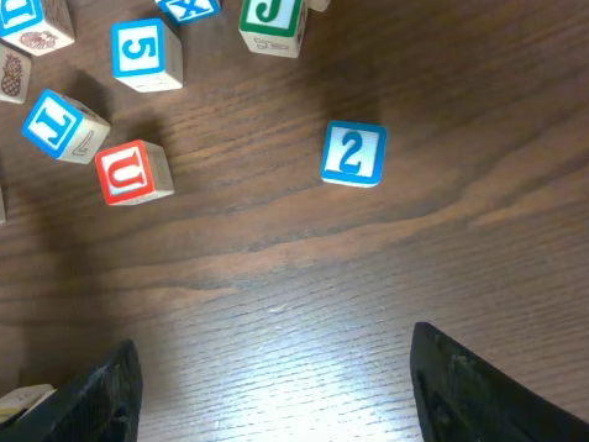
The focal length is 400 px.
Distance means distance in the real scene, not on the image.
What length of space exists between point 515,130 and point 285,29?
13.7cm

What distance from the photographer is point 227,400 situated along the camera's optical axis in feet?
0.809

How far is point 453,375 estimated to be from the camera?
0.250 feet

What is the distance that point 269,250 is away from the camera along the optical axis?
24.1 centimetres

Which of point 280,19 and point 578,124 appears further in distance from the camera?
point 578,124

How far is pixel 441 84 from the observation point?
0.756 feet

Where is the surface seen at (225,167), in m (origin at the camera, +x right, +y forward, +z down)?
(-0.042, 0.241, -0.033)

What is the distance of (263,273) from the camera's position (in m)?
0.242

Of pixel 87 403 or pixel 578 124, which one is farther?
pixel 578 124

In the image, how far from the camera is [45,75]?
247mm

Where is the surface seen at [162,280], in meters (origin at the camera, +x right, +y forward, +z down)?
(-0.083, 0.247, 0.038)

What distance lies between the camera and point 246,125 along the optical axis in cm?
23.9

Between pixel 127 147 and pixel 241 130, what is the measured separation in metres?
0.066

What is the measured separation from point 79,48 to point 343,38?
0.546 ft

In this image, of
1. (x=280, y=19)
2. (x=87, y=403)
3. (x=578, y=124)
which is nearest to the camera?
(x=87, y=403)

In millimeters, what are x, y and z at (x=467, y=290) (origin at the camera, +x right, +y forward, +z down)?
(97, 234, 39)

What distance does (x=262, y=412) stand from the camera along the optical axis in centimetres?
24.5

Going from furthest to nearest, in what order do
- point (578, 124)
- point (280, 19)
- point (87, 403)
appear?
point (578, 124)
point (280, 19)
point (87, 403)

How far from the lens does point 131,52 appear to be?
0.692 feet

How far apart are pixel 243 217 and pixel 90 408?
17.7 cm

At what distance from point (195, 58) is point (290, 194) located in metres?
0.102

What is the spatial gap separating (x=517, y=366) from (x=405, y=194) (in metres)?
0.114

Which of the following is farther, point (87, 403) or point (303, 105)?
point (303, 105)
